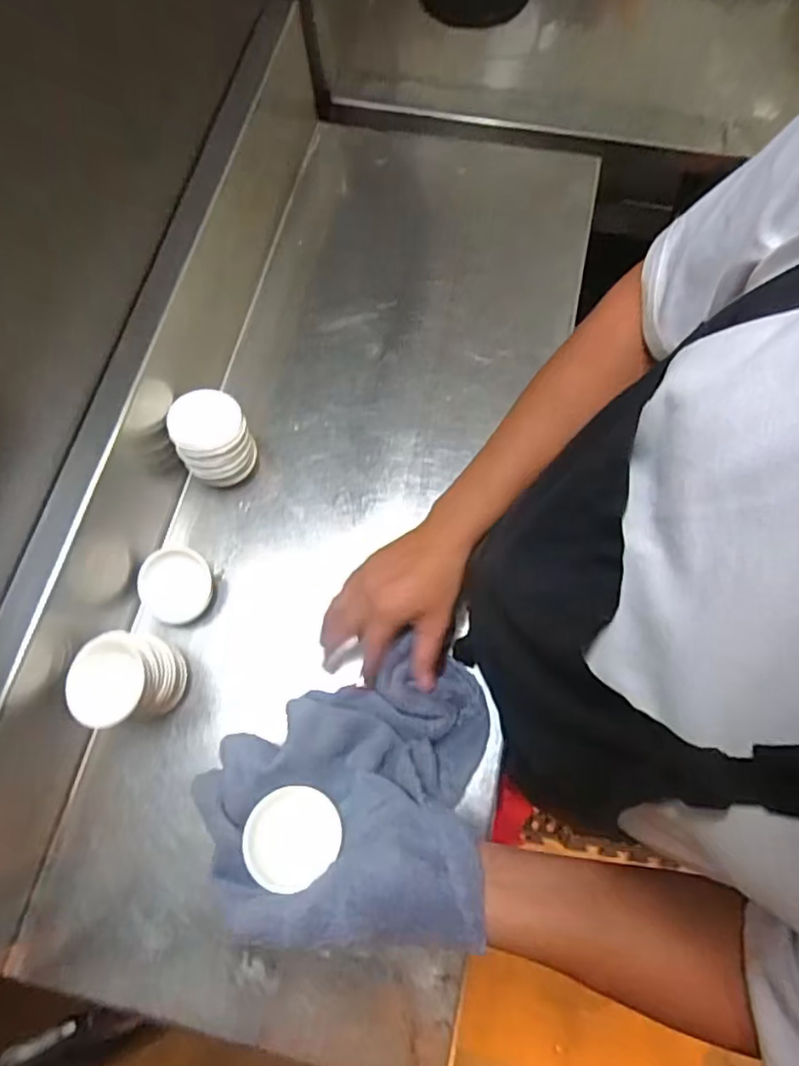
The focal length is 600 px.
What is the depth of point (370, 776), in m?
0.425
